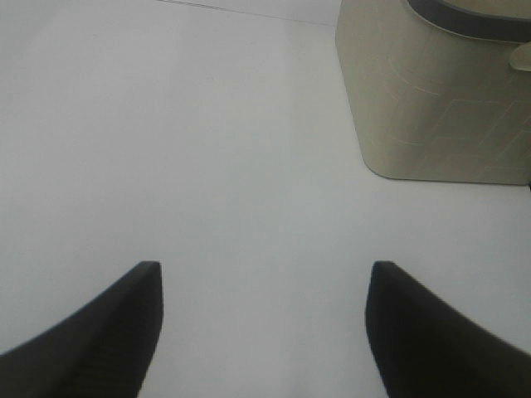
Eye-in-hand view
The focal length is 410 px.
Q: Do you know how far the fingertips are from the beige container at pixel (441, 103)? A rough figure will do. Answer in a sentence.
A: The beige container sits 0.34m from the gripper's fingertips.
